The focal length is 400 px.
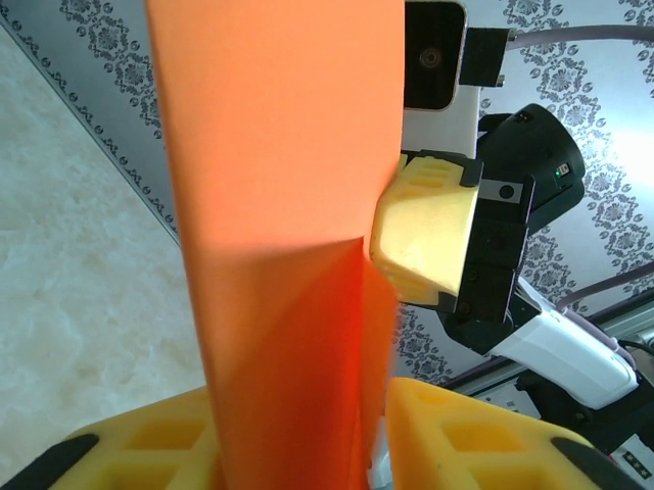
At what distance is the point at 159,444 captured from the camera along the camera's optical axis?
71 millimetres

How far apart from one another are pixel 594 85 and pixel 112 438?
0.734m

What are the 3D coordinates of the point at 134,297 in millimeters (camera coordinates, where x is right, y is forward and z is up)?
(-221, 475, -58)

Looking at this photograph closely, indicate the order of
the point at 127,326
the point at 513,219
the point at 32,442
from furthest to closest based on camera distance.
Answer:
the point at 127,326 > the point at 32,442 > the point at 513,219

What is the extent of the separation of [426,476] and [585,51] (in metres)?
0.707

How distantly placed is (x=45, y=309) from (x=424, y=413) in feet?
1.318

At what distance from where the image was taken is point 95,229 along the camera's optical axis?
1.559ft

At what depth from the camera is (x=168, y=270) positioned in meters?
0.562

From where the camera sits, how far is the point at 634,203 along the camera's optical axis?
0.647m

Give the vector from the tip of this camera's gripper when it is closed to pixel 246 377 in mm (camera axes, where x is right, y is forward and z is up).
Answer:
(-12, -34, 15)

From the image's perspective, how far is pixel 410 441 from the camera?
0.233 ft

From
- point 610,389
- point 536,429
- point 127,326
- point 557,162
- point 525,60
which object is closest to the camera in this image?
point 536,429

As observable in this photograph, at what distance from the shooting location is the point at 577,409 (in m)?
0.380

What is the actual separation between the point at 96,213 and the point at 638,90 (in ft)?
2.540

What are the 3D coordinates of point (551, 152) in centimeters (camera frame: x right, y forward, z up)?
(12.4, 21.4, 5.1)

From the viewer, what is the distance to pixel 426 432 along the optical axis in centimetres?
6.5

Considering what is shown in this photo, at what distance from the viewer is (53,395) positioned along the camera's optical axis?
0.332 m

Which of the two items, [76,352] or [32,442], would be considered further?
[76,352]

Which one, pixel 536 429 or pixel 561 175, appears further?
pixel 561 175

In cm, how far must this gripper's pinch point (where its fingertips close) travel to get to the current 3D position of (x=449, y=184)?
6.2

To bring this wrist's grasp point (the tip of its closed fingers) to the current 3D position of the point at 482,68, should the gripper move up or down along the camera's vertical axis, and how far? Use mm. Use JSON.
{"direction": "up", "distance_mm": 108}

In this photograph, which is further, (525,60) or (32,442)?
(525,60)

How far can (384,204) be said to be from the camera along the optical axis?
0.309ft

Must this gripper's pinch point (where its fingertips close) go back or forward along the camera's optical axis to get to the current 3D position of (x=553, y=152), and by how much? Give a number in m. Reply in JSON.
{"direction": "forward", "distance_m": 0.120}

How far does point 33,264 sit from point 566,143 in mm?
443

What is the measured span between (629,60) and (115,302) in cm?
76.6

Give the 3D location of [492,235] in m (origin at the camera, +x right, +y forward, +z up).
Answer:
(0.070, 0.165, 0.005)
